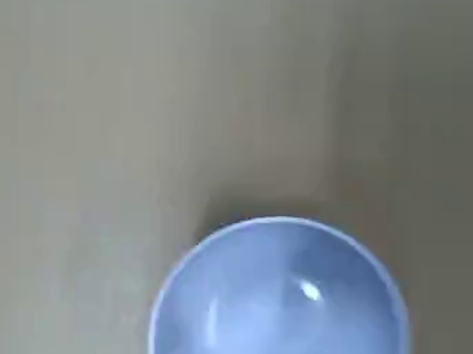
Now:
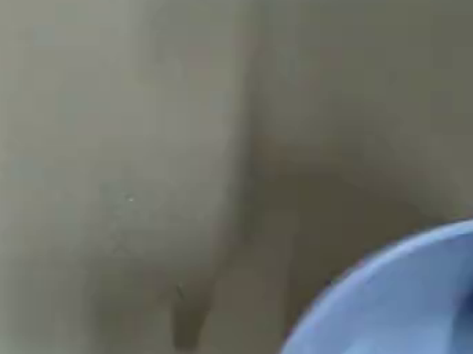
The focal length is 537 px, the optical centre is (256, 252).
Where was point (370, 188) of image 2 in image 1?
[238, 209]
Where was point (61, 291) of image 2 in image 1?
[63, 269]
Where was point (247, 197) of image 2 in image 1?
[168, 215]
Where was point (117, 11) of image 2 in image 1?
[96, 114]
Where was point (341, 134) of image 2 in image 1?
[220, 179]
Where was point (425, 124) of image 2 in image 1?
[268, 173]
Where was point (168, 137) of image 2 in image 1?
[124, 181]
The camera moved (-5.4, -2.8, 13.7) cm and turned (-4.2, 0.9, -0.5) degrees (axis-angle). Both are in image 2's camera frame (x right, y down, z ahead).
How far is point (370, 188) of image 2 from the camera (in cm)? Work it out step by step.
Same point in image 1: (238, 209)
Lens distortion: small
With the camera's turn undone = (238, 209) rotated by (4.2, -0.9, 0.5) degrees = (230, 169)
Disparity in x = 230 − 370 = -140 px
Pixels from centre = 230 − 256 = -26 px
Depth = (focal length × move right − pixels from centre × move ahead) ÷ disparity = (537 × (-5.4) − (-26) × 13.7) ÷ (-140) = (-2899.8 − (-356.2)) ÷ (-140) = -2543.6 ÷ (-140) = 18.2 cm
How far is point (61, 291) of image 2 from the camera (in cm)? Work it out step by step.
Same point in image 1: (63, 269)
Lens distortion: small
With the camera's turn undone = (63, 269) rotated by (4.2, -0.9, 0.5) degrees = (53, 228)
Disparity in y = 228 − 291 = -63 px
Pixels from centre = 228 − 252 = -24 px
Depth = (focal length × move down − pixels from centre × move ahead) ÷ disparity = (537 × (-2.8) − (-24) × 13.7) ÷ (-63) = (-1503.6 − (-328.8)) ÷ (-63) = -1174.8 ÷ (-63) = 18.6 cm
